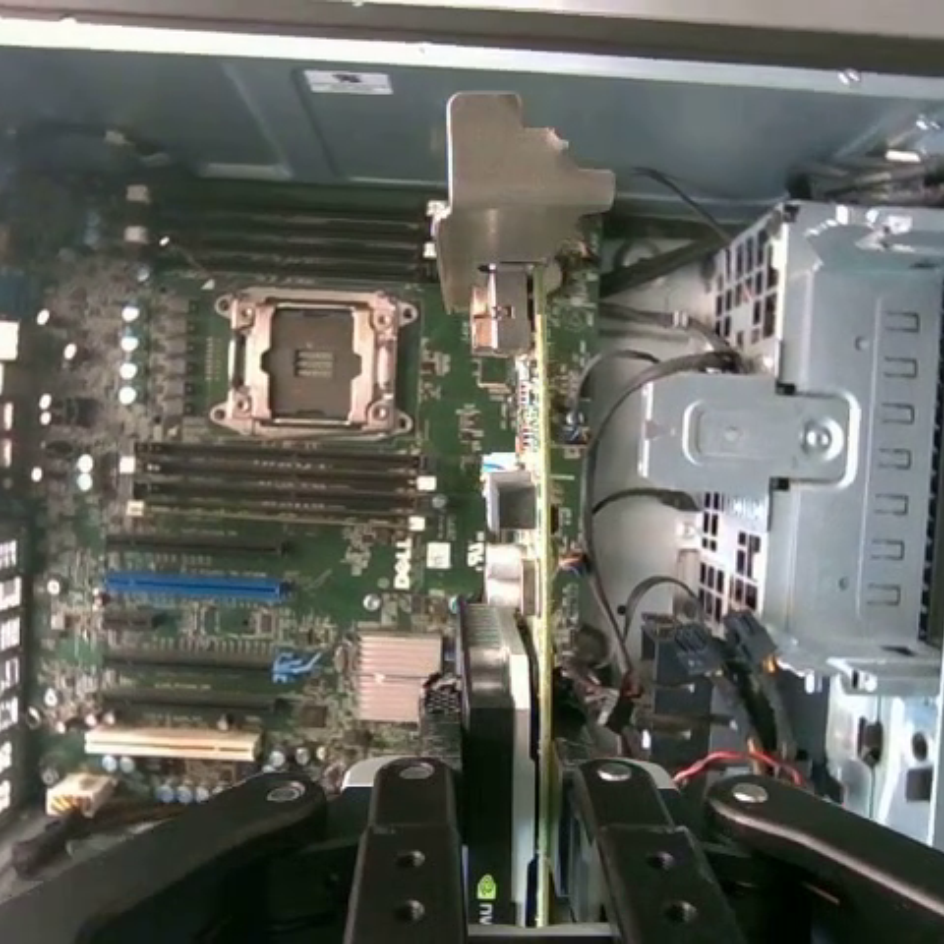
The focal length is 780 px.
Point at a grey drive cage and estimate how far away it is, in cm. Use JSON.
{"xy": [823, 433], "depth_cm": 32.0}
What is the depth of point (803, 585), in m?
0.321
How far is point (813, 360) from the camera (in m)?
0.319
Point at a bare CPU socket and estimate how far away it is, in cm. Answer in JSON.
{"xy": [311, 358], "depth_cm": 39.4}
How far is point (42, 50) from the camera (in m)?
0.256
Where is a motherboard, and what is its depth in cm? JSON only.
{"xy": [311, 492], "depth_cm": 39.5}
